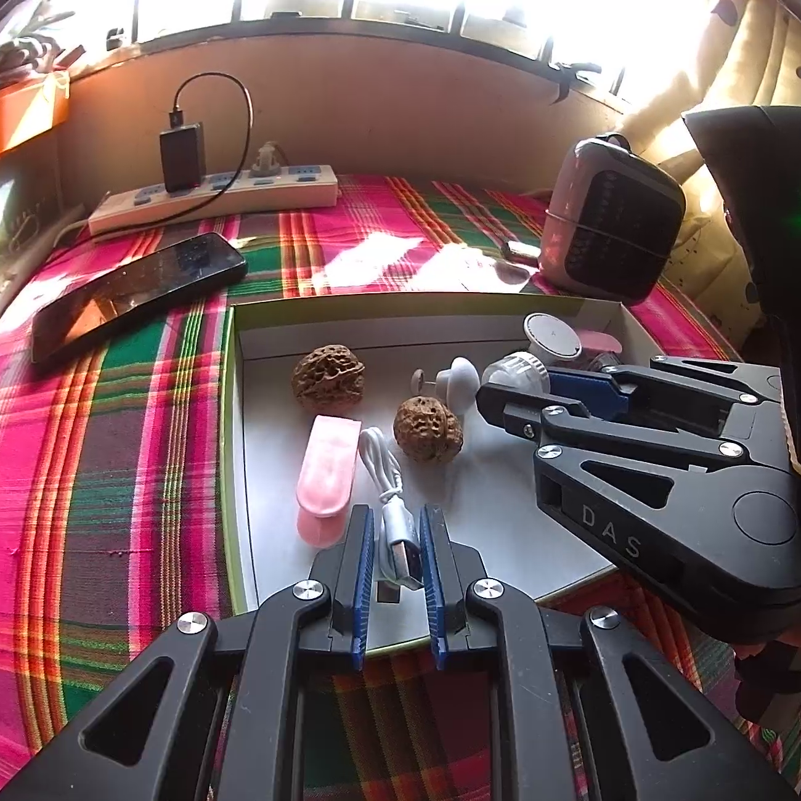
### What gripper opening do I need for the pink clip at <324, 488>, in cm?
It measures about 1.8cm.

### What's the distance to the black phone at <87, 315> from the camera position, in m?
I'd say 0.176m.

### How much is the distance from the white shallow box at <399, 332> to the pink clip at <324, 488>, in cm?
roughly 10.2cm

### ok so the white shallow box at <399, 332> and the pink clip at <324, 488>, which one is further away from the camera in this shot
the white shallow box

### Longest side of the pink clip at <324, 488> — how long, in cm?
Best guess, 4.7cm.

